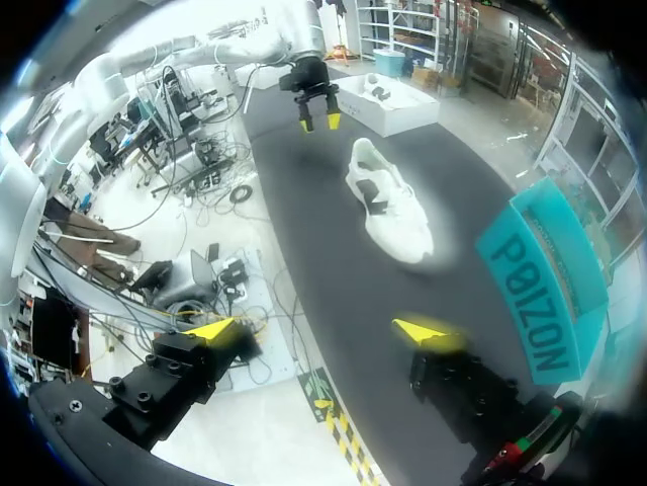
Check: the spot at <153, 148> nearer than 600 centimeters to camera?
yes
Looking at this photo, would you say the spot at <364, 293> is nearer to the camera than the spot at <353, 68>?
yes
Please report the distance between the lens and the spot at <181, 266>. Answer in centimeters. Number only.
99.0
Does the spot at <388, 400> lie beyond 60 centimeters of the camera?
no
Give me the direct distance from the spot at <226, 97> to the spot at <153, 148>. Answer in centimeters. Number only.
163.3
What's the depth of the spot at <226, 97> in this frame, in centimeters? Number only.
303.5
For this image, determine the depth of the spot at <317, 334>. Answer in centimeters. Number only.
36.0
